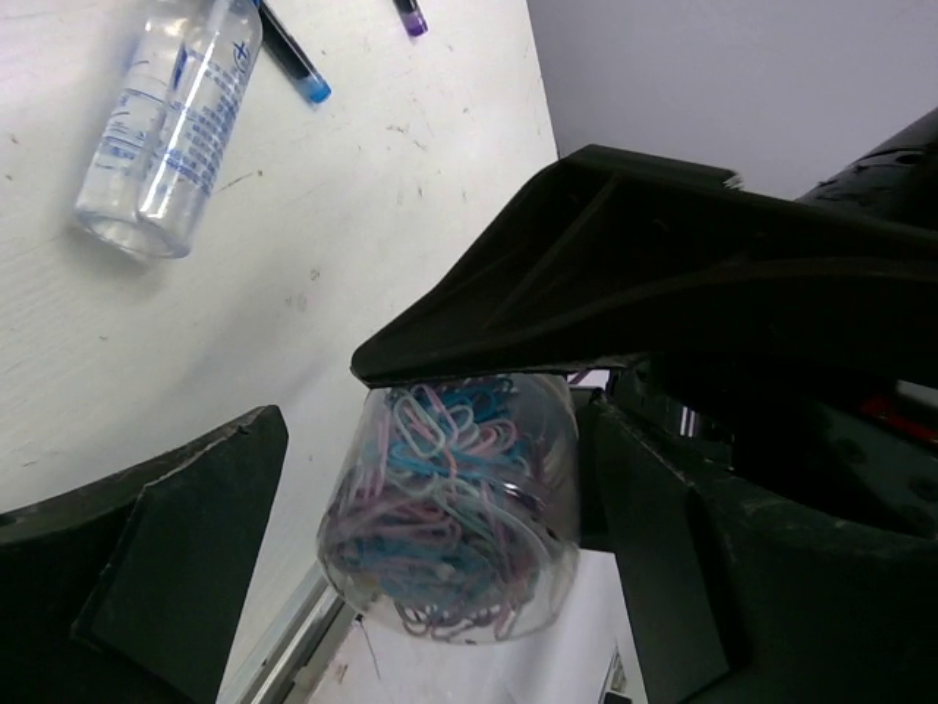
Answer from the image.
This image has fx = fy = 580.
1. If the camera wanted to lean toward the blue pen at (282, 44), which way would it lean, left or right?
left
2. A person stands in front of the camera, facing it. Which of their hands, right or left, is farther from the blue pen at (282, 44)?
left
